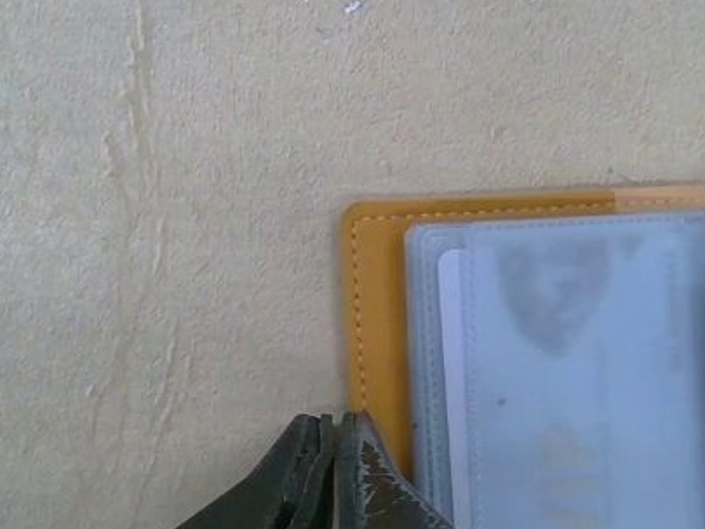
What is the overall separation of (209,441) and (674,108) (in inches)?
4.74

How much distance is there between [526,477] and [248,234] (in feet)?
0.240

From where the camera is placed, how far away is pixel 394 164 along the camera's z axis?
0.504 feet

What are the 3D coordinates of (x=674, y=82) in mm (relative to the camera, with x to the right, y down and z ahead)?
(69, -39, 160)

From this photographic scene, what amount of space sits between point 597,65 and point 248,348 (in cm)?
9.4

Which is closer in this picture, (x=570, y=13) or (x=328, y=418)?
(x=328, y=418)

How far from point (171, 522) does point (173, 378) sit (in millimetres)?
30

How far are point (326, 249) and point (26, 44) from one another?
6.9 cm

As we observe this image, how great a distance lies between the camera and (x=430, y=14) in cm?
15.4

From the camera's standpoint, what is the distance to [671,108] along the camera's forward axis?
6.30 inches

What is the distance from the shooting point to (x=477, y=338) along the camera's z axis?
0.144 meters

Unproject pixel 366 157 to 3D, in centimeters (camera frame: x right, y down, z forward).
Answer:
(0.3, -2.1, 15.3)

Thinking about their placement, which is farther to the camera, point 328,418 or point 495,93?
point 495,93

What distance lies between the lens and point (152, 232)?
14.8 centimetres

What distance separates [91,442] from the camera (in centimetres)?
14.8

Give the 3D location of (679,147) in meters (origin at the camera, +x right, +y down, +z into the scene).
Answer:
(0.071, -0.025, 0.160)

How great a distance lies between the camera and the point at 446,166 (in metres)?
0.155

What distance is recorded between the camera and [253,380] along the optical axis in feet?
0.496

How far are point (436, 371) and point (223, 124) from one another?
0.064 meters

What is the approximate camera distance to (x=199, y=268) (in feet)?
0.491
